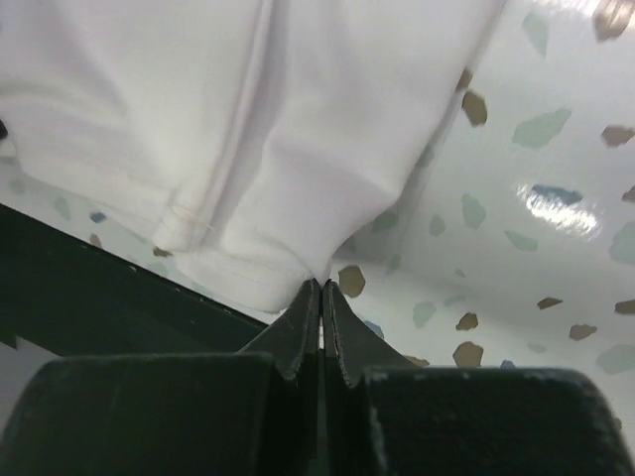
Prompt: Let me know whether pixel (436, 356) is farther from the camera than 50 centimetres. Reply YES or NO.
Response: NO

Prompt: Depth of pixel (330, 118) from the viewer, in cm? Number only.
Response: 16.1

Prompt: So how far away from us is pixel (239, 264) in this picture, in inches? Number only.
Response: 7.3

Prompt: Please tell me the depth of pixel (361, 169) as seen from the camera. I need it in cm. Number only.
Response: 16.2

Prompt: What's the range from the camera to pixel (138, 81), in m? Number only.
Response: 0.178

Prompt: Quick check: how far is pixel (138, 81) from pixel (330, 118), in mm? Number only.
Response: 93

